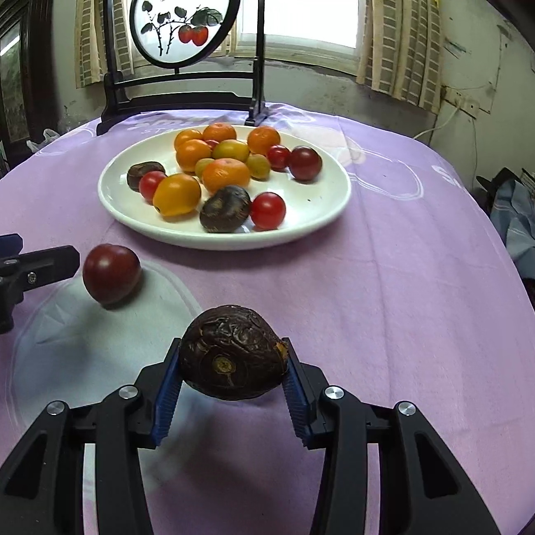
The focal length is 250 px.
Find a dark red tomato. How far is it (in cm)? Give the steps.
Location: (268, 207)
Edge pixels: (250, 211), (285, 211)
Apparent size = 285 − 250 = 35 px
True size ≈ 2.7 cm
Distance from the camera = focal length × true size / apparent size = 250 × 2.7 / 35 = 19.3 cm
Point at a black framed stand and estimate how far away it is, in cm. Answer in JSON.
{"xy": [119, 106], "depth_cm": 45.9}
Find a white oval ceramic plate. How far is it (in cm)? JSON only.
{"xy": [316, 203], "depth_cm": 23.3}
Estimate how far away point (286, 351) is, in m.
0.104
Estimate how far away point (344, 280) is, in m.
0.180
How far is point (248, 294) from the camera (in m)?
0.173
